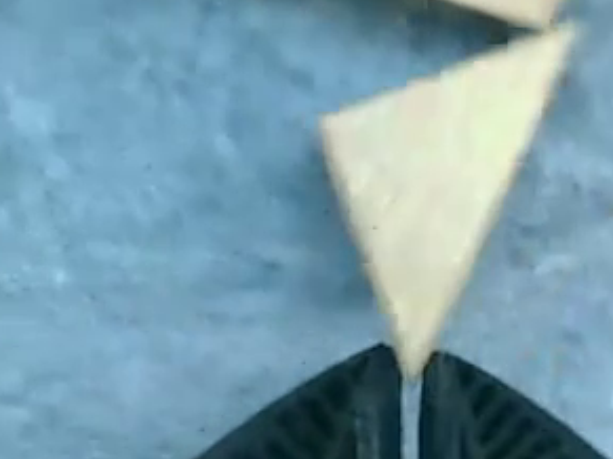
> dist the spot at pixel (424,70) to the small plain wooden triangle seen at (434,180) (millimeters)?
18 mm
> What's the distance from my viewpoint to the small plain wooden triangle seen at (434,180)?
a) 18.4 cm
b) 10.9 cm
b
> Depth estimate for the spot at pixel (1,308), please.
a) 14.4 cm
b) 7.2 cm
a
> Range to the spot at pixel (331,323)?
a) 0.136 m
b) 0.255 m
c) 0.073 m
a
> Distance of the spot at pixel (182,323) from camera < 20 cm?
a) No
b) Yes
b
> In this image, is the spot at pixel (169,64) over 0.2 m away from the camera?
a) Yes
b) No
b
